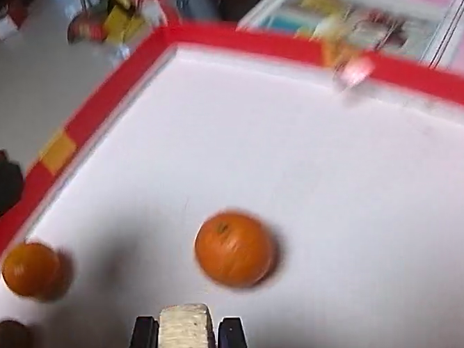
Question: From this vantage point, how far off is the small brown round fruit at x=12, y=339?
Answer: 20.4 centimeters.

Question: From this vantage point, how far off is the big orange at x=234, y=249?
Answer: 16.8 centimeters.

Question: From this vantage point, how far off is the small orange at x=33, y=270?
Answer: 21.4 centimeters.

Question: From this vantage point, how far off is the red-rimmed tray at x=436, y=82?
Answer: 19.1 centimeters.

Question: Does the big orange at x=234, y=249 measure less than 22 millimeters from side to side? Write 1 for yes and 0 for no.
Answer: 0

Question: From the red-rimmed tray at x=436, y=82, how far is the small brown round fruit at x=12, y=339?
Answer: They're about 26.1 centimeters apart.

